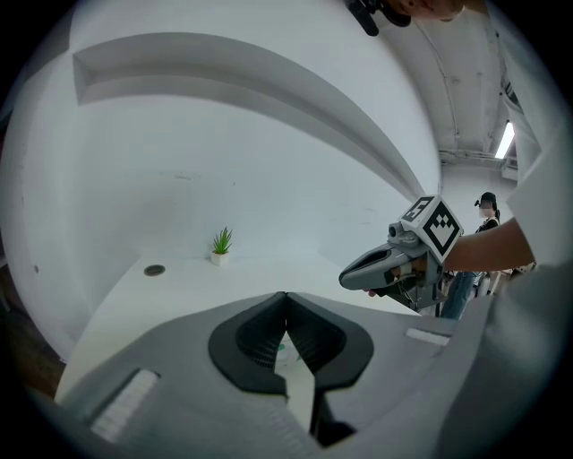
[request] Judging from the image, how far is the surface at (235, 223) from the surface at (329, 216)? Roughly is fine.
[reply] Best guess: 476 mm.
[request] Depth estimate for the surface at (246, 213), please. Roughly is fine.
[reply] About 502 mm from the camera.
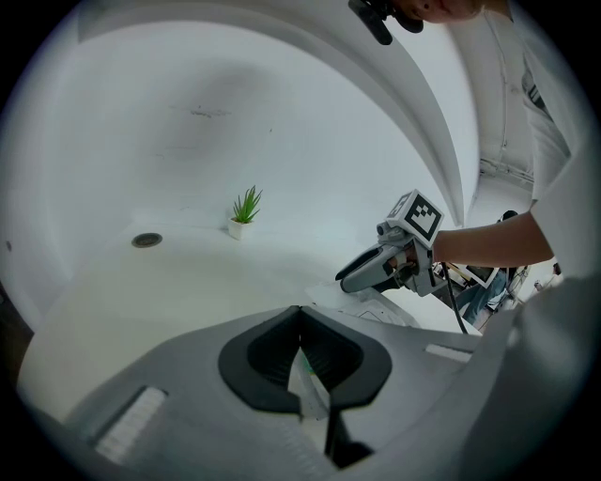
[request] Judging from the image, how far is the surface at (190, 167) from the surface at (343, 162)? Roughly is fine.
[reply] Best guess: 453 mm.
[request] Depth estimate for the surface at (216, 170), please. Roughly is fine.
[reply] About 300 mm from the camera.
